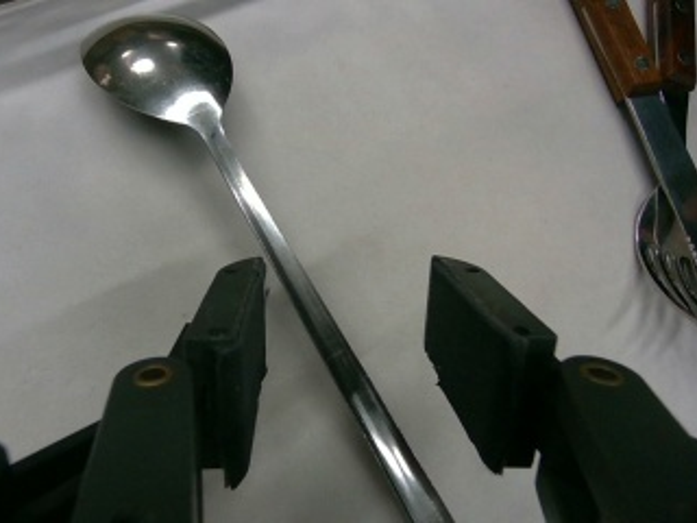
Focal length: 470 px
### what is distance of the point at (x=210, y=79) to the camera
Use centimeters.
12.3

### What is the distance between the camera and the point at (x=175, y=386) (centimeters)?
6.1

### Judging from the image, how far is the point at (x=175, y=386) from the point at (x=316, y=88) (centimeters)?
10.9

